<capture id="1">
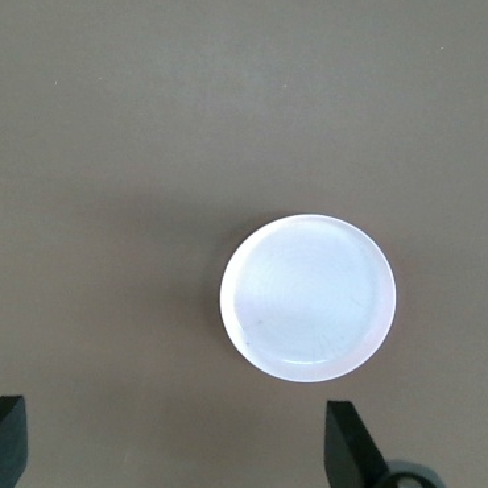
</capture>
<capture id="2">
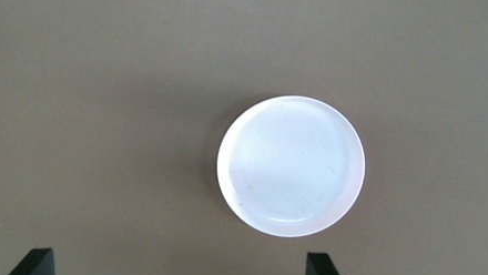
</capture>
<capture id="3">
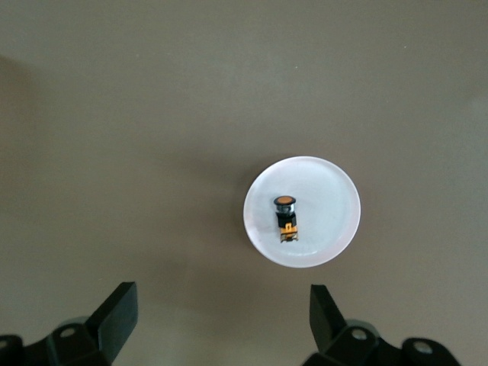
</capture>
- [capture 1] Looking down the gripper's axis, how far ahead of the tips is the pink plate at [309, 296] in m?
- approximately 0.39 m
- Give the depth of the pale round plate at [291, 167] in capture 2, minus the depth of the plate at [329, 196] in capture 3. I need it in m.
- 0.08 m
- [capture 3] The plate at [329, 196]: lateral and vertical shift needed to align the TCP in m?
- 0.15 m to the right; 0.00 m up
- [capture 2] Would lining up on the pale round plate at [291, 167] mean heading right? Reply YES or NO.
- YES
